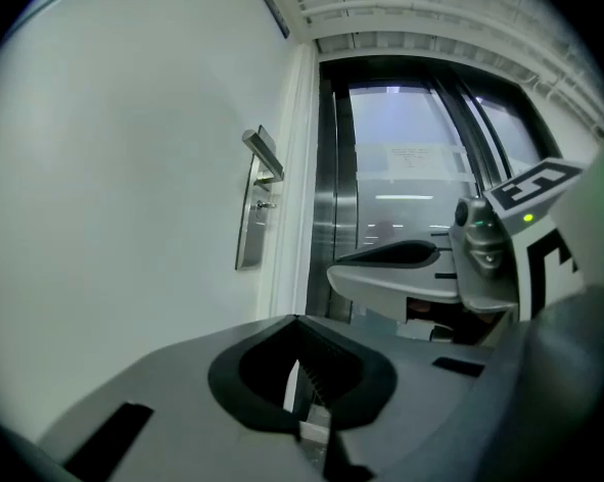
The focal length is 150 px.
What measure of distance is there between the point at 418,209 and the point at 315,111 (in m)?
0.682

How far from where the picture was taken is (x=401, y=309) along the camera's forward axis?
0.087 meters

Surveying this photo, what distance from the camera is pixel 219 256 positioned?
0.232 meters

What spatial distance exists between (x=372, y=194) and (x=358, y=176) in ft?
0.401

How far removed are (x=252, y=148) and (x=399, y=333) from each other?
0.833m

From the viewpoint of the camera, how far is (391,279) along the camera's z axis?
0.300 feet

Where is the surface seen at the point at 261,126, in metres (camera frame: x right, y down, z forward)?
(-0.094, -0.269, 0.303)

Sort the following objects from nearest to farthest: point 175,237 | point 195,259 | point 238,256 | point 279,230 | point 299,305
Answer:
point 175,237 → point 195,259 → point 238,256 → point 279,230 → point 299,305

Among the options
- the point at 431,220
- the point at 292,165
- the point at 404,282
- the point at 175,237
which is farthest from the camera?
the point at 431,220

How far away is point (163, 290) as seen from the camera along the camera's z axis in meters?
0.142

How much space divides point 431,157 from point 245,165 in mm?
877

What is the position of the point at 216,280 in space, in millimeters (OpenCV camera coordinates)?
(-138, 64, 225)

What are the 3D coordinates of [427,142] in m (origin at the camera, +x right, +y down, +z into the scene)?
(0.671, -0.519, 0.605)

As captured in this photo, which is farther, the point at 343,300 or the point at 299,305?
the point at 343,300

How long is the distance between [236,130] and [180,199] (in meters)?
0.176

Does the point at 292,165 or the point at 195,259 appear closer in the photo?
the point at 195,259

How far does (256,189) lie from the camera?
0.972ft

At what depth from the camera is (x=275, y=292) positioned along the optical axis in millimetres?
350

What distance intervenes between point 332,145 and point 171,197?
2.347 feet

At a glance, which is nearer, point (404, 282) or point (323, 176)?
point (404, 282)

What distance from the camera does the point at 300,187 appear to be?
1.407 ft

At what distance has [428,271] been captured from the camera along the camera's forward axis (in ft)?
0.270

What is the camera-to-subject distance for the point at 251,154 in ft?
0.955
